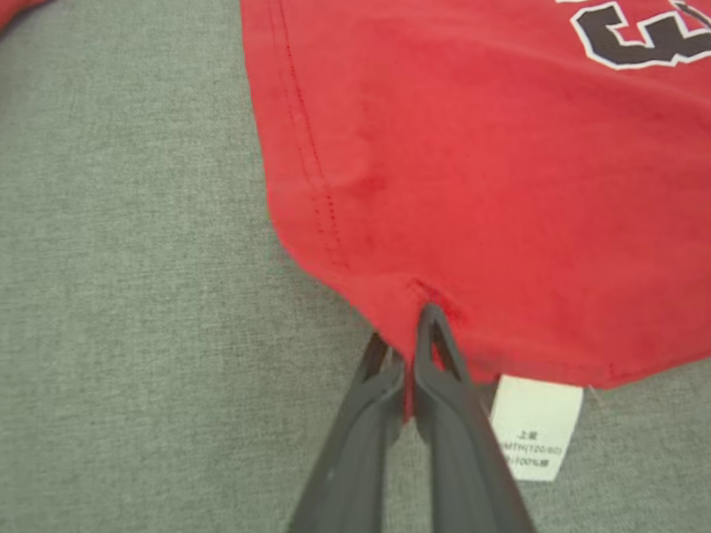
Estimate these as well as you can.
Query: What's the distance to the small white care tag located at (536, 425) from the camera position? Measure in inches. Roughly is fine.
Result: ~5 inches.
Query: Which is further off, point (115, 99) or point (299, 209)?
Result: Point (115, 99).
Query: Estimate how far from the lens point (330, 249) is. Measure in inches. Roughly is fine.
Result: ~5 inches.
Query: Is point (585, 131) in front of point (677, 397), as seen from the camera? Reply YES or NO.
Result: NO.
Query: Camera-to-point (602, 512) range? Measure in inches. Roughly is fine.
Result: ~5 inches.
